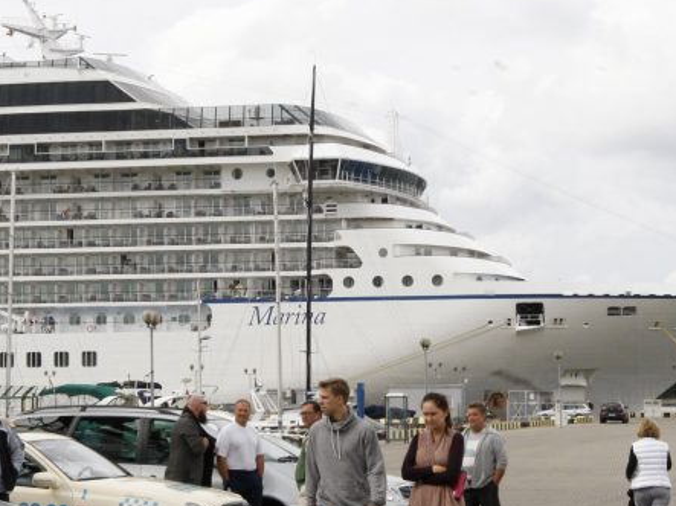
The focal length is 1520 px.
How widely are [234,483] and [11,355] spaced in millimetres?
45522

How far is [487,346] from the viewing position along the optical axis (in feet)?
191

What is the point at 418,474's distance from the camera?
9.53 meters

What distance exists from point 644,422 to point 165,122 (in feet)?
164

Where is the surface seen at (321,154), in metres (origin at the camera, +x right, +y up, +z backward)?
(-0.66, 3.88, -59.77)

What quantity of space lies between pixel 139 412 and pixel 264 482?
1.48m

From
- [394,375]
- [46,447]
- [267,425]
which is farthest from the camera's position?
[394,375]

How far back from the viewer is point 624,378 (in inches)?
2445

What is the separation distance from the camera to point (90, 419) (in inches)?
609

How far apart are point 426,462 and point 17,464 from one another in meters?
4.53

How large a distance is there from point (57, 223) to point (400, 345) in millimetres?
15039

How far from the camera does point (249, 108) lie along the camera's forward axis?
62.8 meters

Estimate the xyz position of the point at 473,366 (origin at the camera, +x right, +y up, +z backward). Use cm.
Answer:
(526, -440, -5885)

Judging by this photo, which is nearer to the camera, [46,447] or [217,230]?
[46,447]

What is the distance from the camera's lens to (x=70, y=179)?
6276 centimetres

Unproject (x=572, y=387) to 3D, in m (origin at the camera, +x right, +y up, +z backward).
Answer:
(9.39, -5.39, -60.77)

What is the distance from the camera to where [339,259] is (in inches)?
2346

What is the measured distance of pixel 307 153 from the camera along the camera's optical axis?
60417 mm

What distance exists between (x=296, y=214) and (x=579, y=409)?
45.8 feet

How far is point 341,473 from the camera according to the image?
977 cm

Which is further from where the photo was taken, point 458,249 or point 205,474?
point 458,249

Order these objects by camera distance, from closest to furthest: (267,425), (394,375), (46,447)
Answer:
(46,447), (267,425), (394,375)
